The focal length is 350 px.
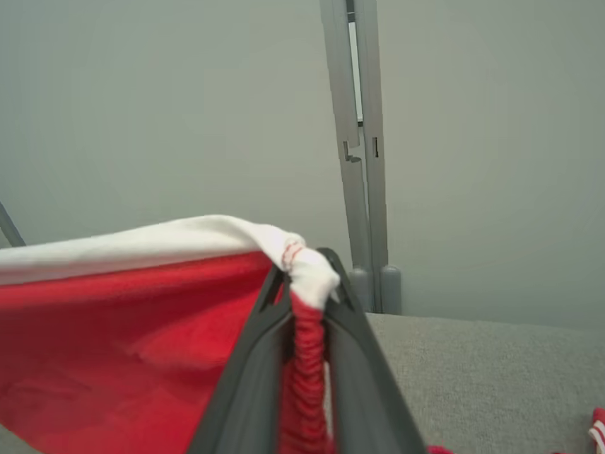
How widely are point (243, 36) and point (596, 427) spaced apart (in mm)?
484

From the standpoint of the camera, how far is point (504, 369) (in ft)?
1.011

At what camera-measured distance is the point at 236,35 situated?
15.83 inches

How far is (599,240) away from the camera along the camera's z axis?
0.431 meters

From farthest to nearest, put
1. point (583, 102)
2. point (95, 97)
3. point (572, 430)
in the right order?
point (95, 97), point (583, 102), point (572, 430)

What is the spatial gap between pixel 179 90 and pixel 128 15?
0.344 feet

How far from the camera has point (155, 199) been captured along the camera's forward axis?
584mm

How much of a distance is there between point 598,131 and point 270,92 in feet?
1.210

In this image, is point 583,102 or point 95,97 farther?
point 95,97

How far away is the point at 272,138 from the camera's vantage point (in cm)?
47.2

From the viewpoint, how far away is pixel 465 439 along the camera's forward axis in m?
0.254

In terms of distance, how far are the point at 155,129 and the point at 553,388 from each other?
553mm

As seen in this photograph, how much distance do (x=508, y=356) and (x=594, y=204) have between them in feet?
0.766

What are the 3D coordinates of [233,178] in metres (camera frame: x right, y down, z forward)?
(-0.102, -0.072, 0.517)

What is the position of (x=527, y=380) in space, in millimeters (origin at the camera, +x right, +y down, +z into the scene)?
(195, 132, 298)

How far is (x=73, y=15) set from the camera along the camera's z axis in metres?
0.449

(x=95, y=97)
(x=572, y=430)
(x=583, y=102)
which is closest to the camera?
(x=572, y=430)

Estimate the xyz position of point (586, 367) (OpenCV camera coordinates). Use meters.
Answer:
(0.253, 0.125, 0.304)

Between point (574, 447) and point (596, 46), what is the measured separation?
36.0 centimetres

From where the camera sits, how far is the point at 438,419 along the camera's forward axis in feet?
0.883

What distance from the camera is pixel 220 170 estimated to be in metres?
0.515

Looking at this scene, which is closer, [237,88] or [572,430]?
[572,430]

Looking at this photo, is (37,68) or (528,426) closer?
(528,426)
